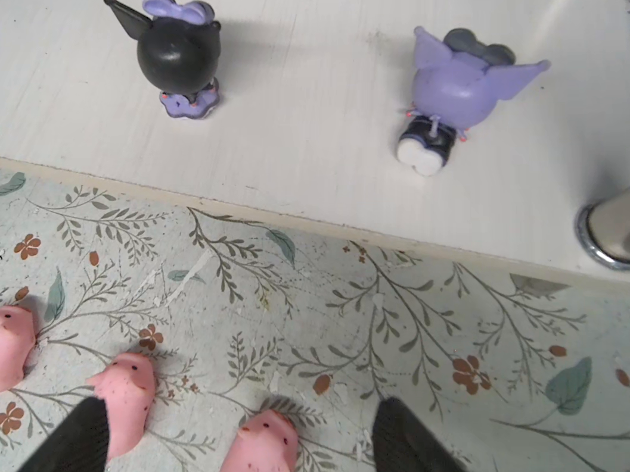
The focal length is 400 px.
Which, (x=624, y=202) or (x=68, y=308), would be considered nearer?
(x=624, y=202)

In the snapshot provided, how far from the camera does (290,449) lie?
20.7 cm

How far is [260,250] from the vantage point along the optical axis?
0.834ft

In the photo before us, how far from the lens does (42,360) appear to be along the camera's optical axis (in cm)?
22.3

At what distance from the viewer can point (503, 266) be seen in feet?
0.672

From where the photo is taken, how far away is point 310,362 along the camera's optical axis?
0.239 meters

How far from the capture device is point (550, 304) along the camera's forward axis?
0.260 m

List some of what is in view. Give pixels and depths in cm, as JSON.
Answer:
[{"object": "lilac-headed figurine", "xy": [458, 90], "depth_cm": 18.1}, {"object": "black-headed figurine", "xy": [179, 58], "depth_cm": 16.0}]

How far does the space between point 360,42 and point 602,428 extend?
22.4 cm

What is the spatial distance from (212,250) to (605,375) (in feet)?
0.729

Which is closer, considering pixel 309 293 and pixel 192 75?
pixel 192 75

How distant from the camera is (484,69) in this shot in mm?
179

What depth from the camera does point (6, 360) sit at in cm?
20.1

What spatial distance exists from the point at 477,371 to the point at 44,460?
22.3 centimetres

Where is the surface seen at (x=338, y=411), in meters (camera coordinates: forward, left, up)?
(0.233, -0.009, -0.087)

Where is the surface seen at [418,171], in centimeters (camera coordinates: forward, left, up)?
(20.1, -4.6, 3.0)

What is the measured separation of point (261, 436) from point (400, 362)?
0.086 m

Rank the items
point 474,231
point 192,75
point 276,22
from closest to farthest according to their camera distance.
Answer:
point 192,75 → point 474,231 → point 276,22
